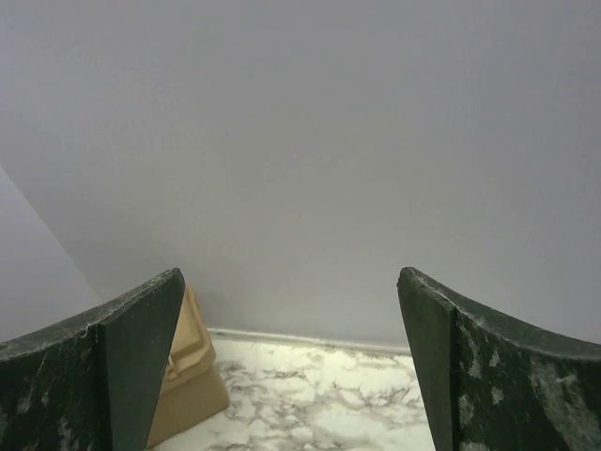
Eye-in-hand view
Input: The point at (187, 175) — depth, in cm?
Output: around 70.5 centimeters
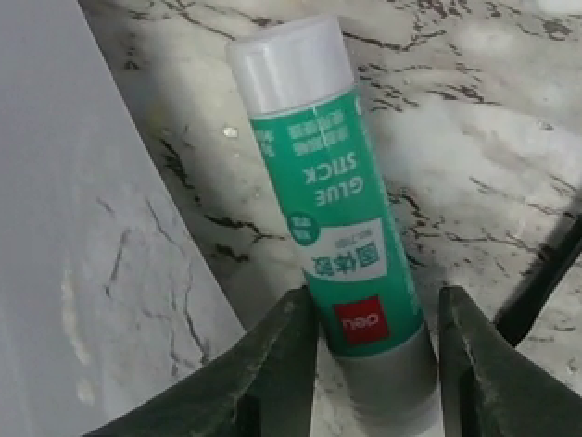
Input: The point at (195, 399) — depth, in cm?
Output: around 9.2 centimeters
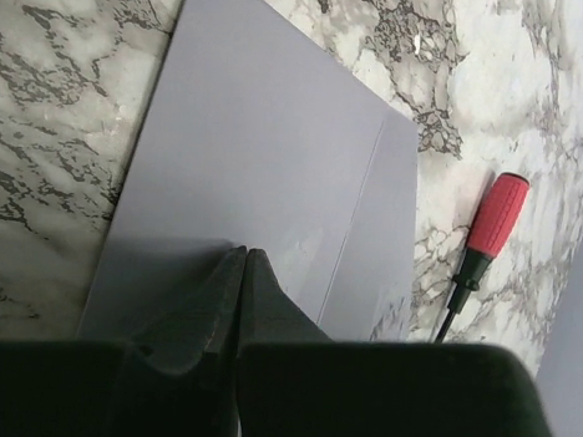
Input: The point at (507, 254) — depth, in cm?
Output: around 42.1 centimeters
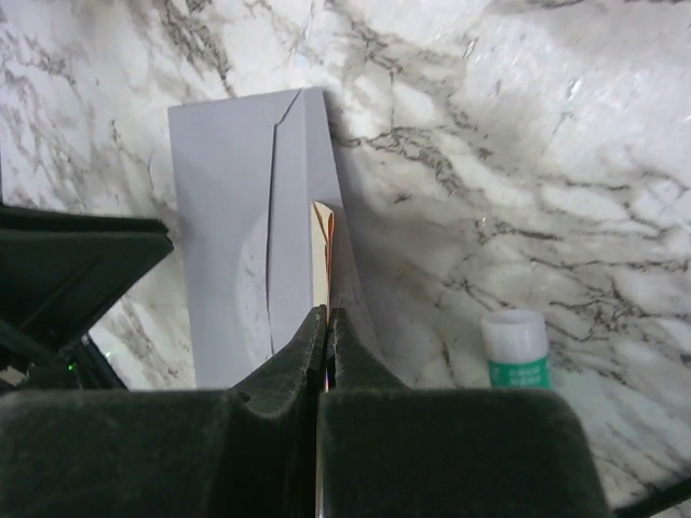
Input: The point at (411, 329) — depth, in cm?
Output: around 17.6 centimeters
